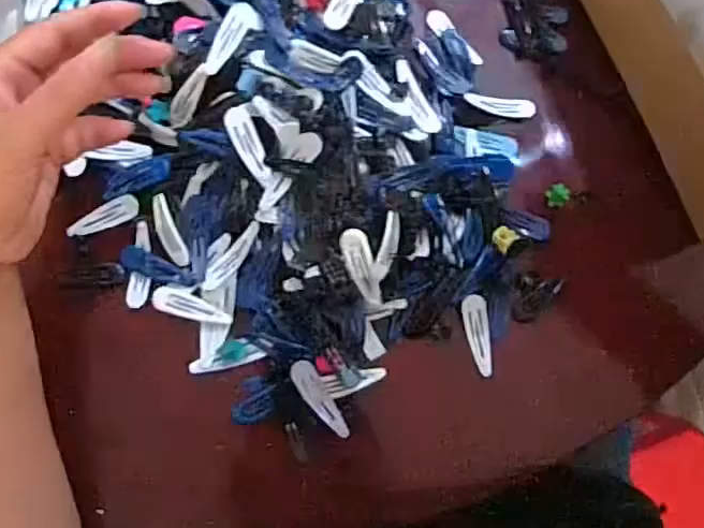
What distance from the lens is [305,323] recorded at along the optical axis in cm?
35.7

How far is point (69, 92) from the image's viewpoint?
25.0cm

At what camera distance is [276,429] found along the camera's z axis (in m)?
0.37

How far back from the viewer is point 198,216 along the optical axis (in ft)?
1.18

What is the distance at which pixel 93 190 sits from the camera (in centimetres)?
36.3

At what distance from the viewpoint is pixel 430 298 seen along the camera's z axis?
373 mm

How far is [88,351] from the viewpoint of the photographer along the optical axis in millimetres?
365
